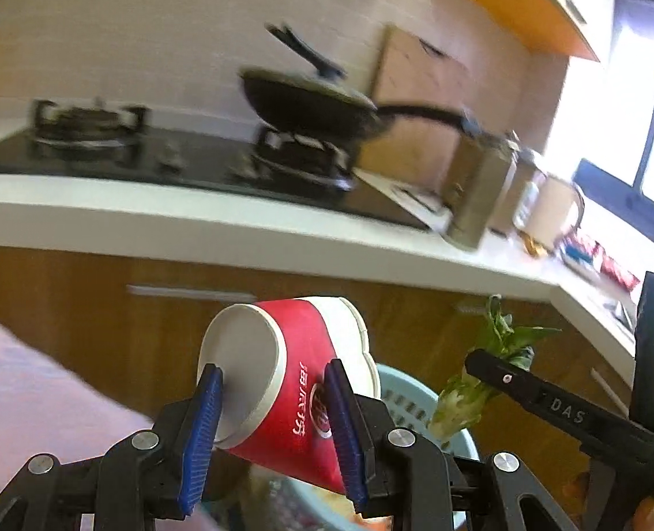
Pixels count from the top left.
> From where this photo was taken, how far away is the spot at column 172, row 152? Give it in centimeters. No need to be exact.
approx. 41 cm
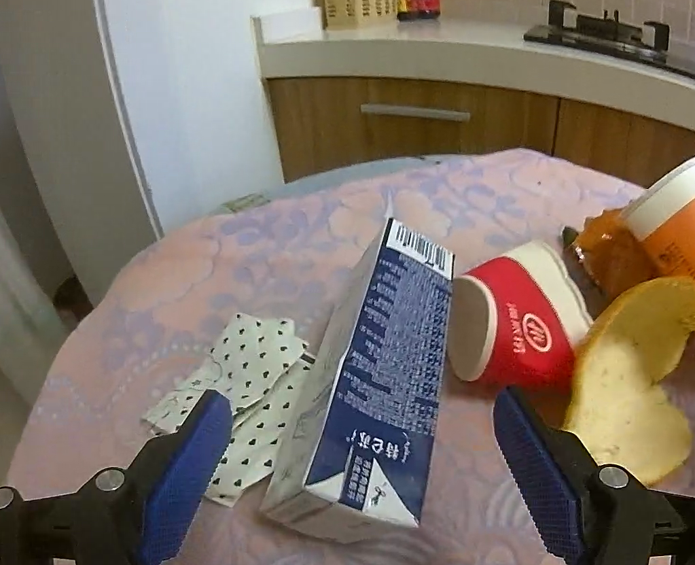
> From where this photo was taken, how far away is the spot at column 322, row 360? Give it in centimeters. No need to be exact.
approx. 16 cm
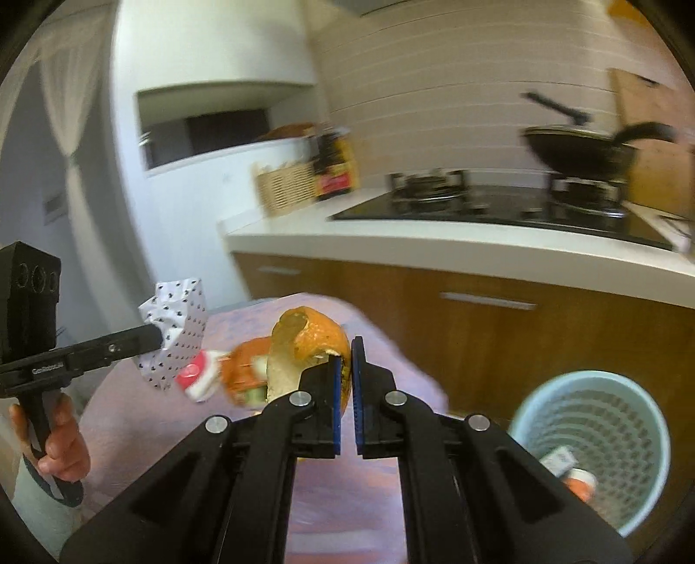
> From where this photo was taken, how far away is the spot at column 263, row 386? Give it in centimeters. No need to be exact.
approx. 30 cm
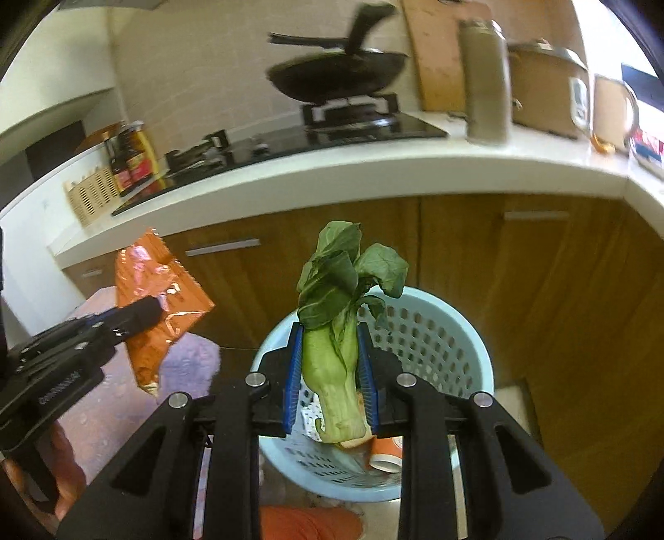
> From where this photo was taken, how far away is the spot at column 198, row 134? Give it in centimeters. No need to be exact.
approx. 77 cm
